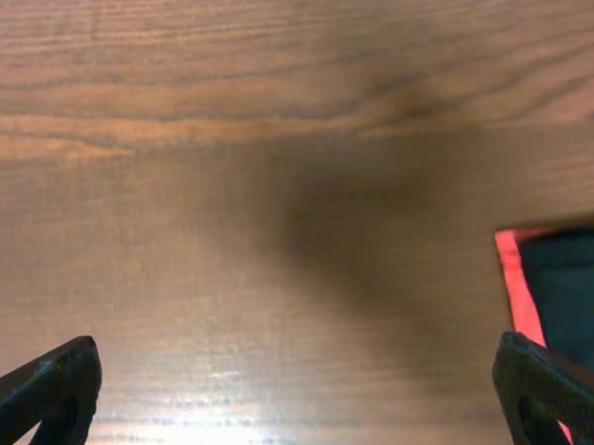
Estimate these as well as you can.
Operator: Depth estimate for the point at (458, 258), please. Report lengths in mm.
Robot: The point at (458, 258) sits about 229 mm away.
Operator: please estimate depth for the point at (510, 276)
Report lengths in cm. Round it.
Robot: 22 cm.
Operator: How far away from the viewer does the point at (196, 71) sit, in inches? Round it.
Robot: Depth: 10 in.
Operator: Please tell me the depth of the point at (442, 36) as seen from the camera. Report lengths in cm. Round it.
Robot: Approximately 26 cm.
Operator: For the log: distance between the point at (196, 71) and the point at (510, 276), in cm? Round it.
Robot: Looks like 23 cm.
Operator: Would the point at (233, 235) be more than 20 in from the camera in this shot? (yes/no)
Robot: No
